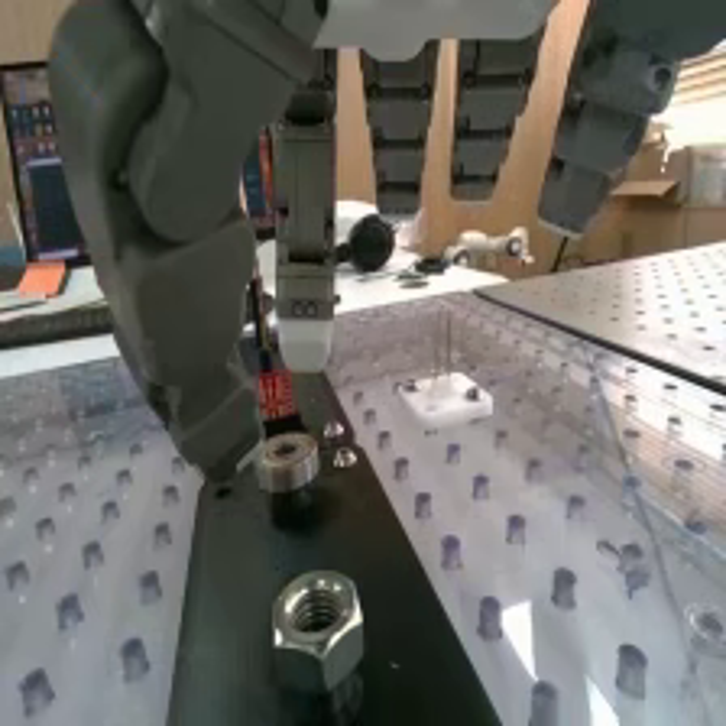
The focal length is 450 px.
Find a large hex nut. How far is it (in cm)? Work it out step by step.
Location: (319, 617)
Endpoints: (273, 632), (361, 632)
Size in the image = 361 − 273 = 88 px
True size ≈ 1.8 cm
Depth = focal length × true size / size in the image = 450 × 1.8 / 88 = 9.2 cm
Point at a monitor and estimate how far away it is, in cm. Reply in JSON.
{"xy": [50, 231], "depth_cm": 92.7}
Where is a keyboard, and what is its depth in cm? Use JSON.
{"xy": [72, 322], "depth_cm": 82.3}
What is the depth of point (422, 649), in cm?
10.6
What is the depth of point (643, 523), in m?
0.146
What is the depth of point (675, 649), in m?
0.108
